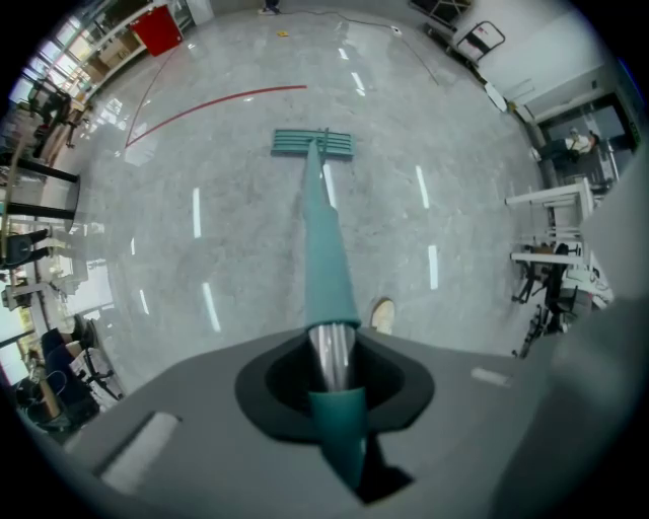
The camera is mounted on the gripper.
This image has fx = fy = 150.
How distant is point [455, 201] from point [392, 142]? I need it in millimeters.
Roughly 471 millimetres.
What distance separates point [227, 286] from the camera? I need it in millimeters.
The camera is 521 millimetres from point [227, 286].
Estimate the camera's range to point [392, 142]. I need it in millimeters.
581 millimetres from the camera.
At what distance from the camera does point [206, 209] appear? I need it in millimeters.
487 millimetres.
